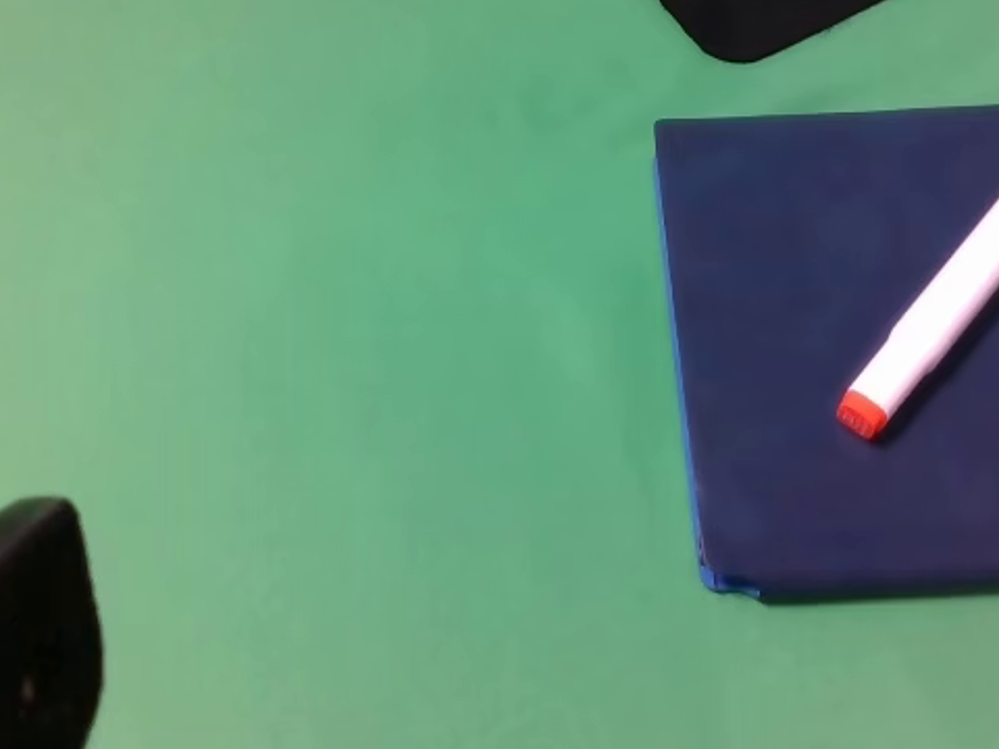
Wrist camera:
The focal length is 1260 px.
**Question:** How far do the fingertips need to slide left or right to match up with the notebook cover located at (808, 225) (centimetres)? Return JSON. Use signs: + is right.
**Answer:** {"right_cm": 7.7}

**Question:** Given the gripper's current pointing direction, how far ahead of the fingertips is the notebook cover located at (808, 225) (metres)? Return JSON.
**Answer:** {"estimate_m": 0.275}

